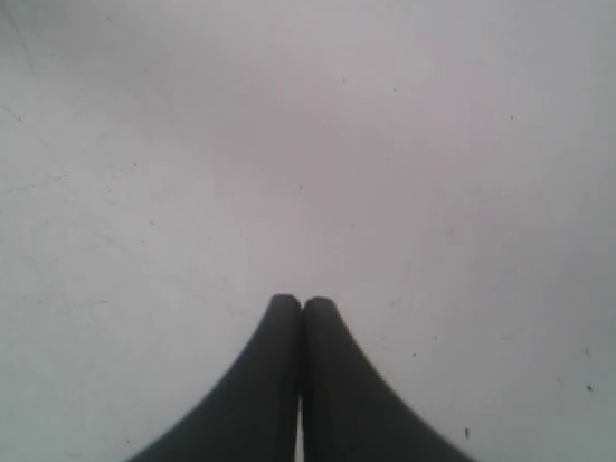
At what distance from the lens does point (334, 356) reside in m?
0.093

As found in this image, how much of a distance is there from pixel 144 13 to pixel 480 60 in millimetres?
192

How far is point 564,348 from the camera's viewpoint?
31.2 centimetres

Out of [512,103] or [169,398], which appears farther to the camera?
[512,103]

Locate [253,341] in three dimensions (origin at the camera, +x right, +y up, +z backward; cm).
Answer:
(-0.9, -1.9, -9.7)

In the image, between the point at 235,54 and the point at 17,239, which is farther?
the point at 235,54

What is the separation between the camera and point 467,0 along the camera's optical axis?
0.326 meters

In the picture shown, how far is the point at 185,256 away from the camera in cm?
27.6

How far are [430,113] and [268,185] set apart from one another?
103 mm

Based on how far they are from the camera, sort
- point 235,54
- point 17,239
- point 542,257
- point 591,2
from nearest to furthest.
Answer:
1. point 17,239
2. point 235,54
3. point 542,257
4. point 591,2

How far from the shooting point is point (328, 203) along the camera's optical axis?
0.966ft

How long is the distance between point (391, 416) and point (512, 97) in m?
0.290

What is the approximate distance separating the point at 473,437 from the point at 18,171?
0.265m

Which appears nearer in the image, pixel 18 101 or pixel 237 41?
pixel 18 101

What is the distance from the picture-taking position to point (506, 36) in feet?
1.078

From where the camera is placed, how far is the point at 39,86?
0.271 metres

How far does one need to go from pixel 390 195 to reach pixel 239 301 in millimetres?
99

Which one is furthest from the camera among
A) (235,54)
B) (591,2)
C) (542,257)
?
(591,2)

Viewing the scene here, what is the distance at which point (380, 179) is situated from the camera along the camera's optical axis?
30.2 centimetres

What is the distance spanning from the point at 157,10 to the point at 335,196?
13.8cm

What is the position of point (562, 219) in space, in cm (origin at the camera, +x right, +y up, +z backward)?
(14.7, 0.7, -32.1)

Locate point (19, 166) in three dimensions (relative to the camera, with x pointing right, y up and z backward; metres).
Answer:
(-0.139, 0.031, -0.265)

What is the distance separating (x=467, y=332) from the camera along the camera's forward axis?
0.302 meters
